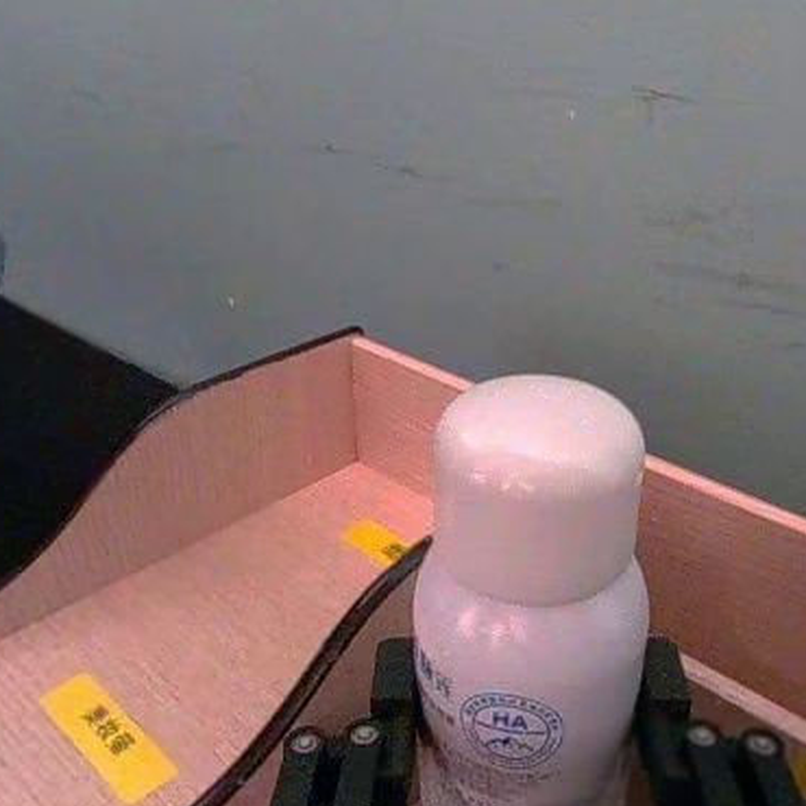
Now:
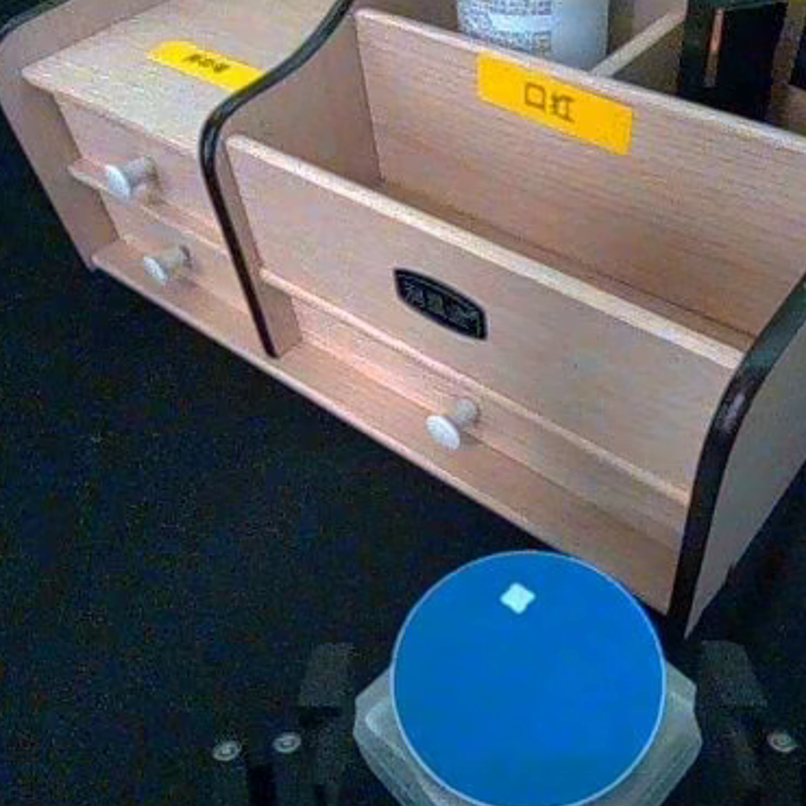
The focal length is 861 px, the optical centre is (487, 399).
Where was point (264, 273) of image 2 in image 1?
out of view
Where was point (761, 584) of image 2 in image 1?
out of view
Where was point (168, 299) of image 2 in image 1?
out of view
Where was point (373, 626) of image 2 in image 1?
out of view
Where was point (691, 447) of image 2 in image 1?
out of view
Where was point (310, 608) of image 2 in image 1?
out of view
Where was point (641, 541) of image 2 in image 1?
out of view
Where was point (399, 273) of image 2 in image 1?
out of view
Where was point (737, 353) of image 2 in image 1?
out of view
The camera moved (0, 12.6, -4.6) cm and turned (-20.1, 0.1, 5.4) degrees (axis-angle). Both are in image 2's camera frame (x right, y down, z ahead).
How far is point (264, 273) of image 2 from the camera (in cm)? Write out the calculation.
Same point in image 1: out of view, so can't triangulate
Depth by eye ≈ 27.1 cm
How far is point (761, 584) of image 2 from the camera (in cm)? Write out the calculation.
Same point in image 1: out of view, so can't triangulate
Depth by eye ≈ 23.5 cm
